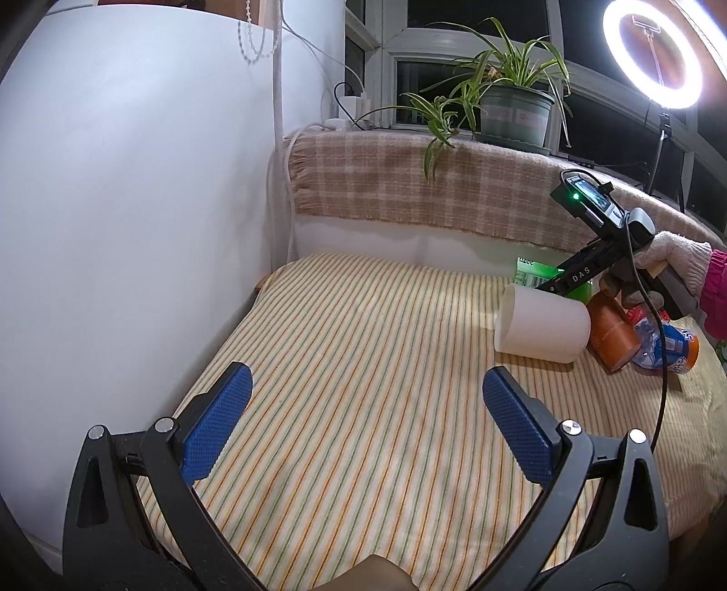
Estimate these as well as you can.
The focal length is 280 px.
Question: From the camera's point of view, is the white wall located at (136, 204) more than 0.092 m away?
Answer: Yes.

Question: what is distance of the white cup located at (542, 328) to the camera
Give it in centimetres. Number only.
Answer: 22.6

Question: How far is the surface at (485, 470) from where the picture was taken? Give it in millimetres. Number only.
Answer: 165

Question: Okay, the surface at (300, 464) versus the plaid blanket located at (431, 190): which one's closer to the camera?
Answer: surface at (300, 464)

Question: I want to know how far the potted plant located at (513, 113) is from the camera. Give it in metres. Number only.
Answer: 0.349

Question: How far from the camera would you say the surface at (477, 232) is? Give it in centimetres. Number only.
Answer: 38.9

